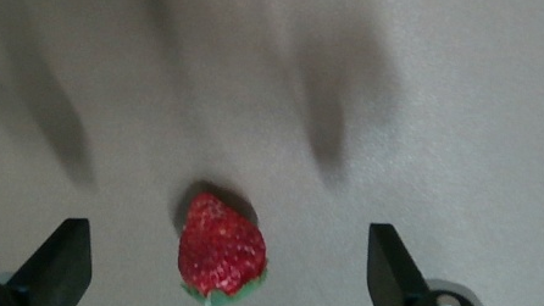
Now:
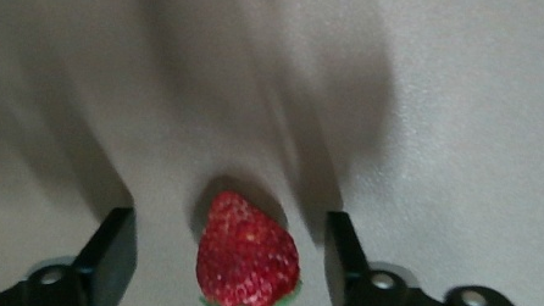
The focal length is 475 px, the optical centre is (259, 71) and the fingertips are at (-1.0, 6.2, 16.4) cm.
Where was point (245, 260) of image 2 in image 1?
[217, 251]
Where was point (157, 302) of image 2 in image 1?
[145, 290]
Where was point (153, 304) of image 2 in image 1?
[141, 291]
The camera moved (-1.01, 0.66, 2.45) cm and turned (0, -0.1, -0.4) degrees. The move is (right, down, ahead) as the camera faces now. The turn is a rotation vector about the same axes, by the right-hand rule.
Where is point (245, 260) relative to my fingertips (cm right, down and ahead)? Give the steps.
In image 1: (217, 251)
Lens distortion: small
Without the rotation = (217, 251) rotated by (0, 0.1, 0.4) degrees = (217, 251)
Parallax in x = 217 - 245 = -28 px
Pixels from centre = 217 - 259 = -42 px
Depth = (focal length * move right - pixels from centre * move ahead) / parallax = (475 * (-1.01) - (-42) * 2.45) / (-28) = (-479.75 - (-102.9)) / (-28) = -376.85 / (-28) = 13.5 cm
Right of the camera = (x - centre x) * depth / focal length = (245 - 259) * 13.5 / 475 = -0.4 cm
Down from the camera = (y - centre y) * depth / focal length = (260 - 71) * 13.5 / 475 = 5.4 cm
Offset = (right, down, depth) - fingertips = (-0.4, 5.4, 13.5) - (-1.0, 6.2, 16.4) = (0.6, -0.8, -2.9) cm
Between the fingers? maybe
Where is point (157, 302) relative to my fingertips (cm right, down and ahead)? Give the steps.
In image 1: (145, 290)
Lens distortion: small
Without the rotation = (145, 290) rotated by (0, 0.1, 0.4) degrees = (144, 289)
Parallax in x = 144 - 157 = -13 px
Pixels from centre = 144 - 259 = -115 px
Depth = (focal length * move right - pixels from centre * move ahead) / parallax = (475 * (-1.01) - (-115) * 2.45) / (-13) = (-479.75 - (-281.75)) / (-13) = -198 / (-13) = 15.2 cm
Right of the camera = (x - centre x) * depth / focal length = (157 - 259) * 15.2 / 475 = -3.3 cm
Down from the camera = (y - centre y) * depth / focal length = (302 - 71) * 15.2 / 475 = 7.4 cm
Offset = (right, down, depth) - fingertips = (-3.3, 7.4, 15.2) - (-1.0, 6.2, 16.4) = (-2.3, 1.2, -1.2) cm
Between the fingers? maybe
